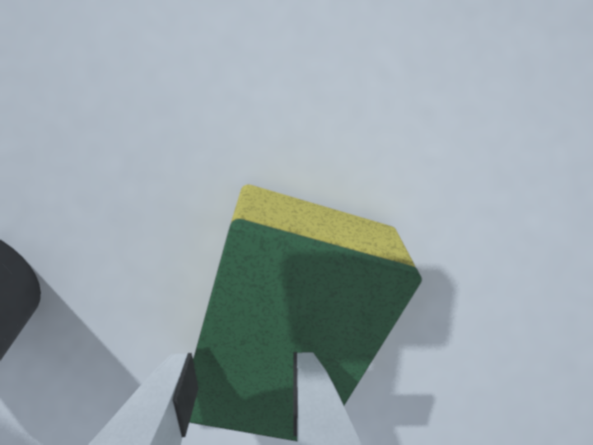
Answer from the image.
Quick one: depth of the sponge seen at (x=294, y=304), in m? Answer in JSON.
Answer:
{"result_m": 0.117}
Can you measure the sponge seen at (x=294, y=304) to the surface at (x=53, y=25), in m? Answer in JSON.
Answer:
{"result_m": 0.114}
camera to the surface at (x=53, y=25) distance pls
(Unit: m) Answer in JSON.
Answer:
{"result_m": 0.107}
How far from the surface at (x=533, y=146) is the surface at (x=133, y=61), in m? Answer in JSON.
Answer:
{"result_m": 0.140}
Does the camera see the surface at (x=89, y=341) from a shorter distance than the surface at (x=533, y=146)? Answer in JSON.
Answer:
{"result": false}
depth from camera for the surface at (x=469, y=338)
(Unit: m) Answer in JSON.
Answer:
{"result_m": 0.174}
checking depth order, the surface at (x=133, y=61) or the surface at (x=534, y=344) nearer the camera? Answer in JSON.
Answer:
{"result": "surface at (x=133, y=61)"}
Determine whether the surface at (x=550, y=154) is positioned at a distance of less than 0.063 m from the camera. Answer in JSON.
Answer:
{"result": false}
